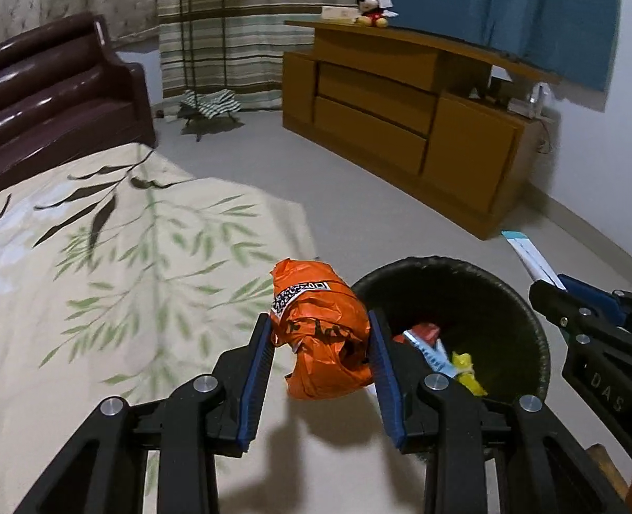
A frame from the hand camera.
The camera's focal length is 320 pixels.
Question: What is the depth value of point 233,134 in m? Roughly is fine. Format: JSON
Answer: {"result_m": 1.8}

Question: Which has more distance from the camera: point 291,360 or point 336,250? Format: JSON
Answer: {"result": "point 336,250"}

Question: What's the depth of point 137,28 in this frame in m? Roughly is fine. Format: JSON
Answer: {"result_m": 1.5}

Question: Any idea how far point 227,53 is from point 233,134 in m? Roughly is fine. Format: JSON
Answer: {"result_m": 0.6}

